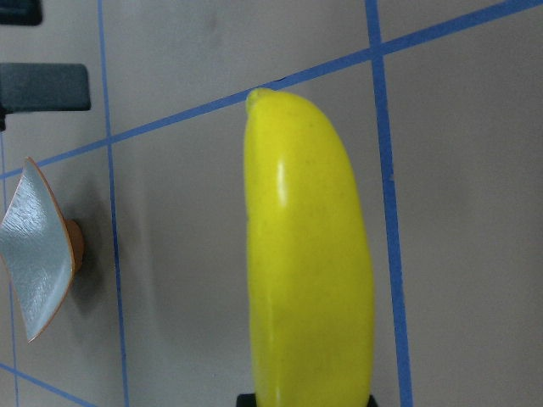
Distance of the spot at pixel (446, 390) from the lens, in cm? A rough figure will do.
29 cm
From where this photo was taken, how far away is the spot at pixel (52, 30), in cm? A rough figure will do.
65 cm
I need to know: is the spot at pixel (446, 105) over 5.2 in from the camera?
Yes
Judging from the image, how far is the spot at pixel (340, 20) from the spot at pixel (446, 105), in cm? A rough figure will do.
12 cm
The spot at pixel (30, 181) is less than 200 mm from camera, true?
No
